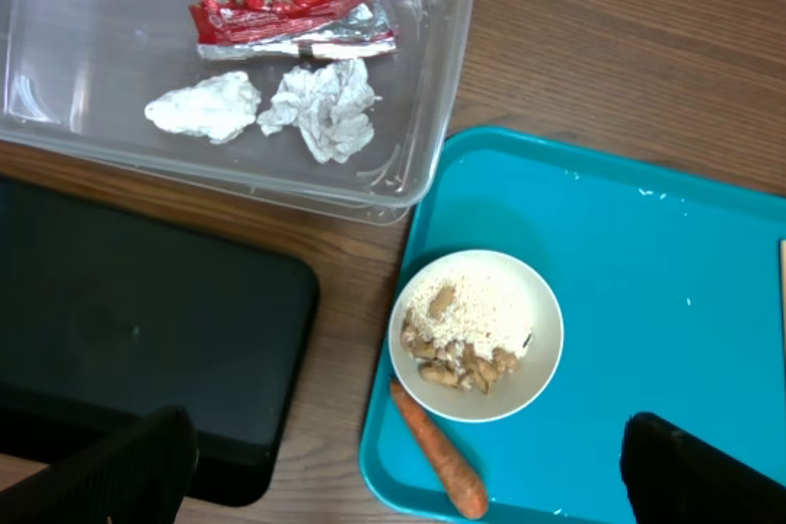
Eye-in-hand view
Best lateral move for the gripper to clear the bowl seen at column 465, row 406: left.
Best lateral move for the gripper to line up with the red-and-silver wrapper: left.
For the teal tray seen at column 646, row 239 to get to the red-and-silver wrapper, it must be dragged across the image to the left.
